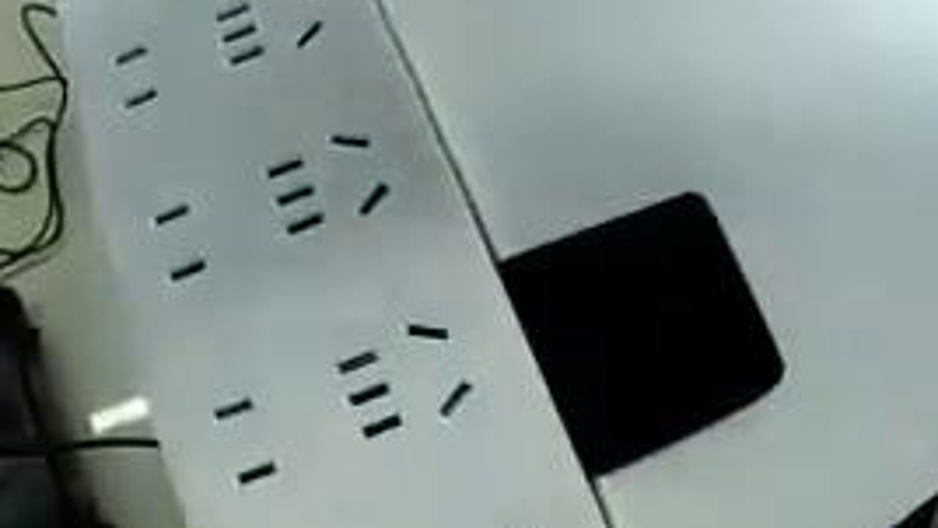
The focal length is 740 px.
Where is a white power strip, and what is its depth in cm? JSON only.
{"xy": [376, 473], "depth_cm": 13.0}
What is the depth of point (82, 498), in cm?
79.2
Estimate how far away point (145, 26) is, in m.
0.155
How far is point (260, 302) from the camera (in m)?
0.138
